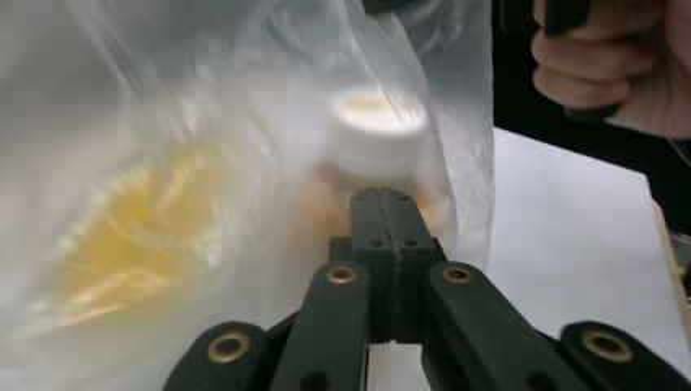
### Tell me the distance between the camera and point [419, 228]. Report lengths in centimeters. Answer in JSON.
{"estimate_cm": 8.8}

### Tell me the distance between the camera and point [326, 303]. Report lengths in centimeters. Answer in JSON.
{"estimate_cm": 6.3}

### Tell me the distance between the camera and point [553, 149]. Report lengths in centimeters. Answer in JSON.
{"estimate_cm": 44.2}

### Tell me the distance between the camera and point [395, 305]. Report lengths in centimeters. Answer in JSON.
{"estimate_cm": 7.9}

### Tell me the distance between the camera and point [660, 83]. Report lengths in centimeters. Answer in JSON.
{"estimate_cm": 16.5}

### Tell me the distance between the camera and point [284, 328]. Report lengths in centimeters. Answer in JSON.
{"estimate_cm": 6.4}

### How far into the scene is point [486, 310], counting from the camera in centimeters? Answer in JSON.
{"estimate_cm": 6.0}

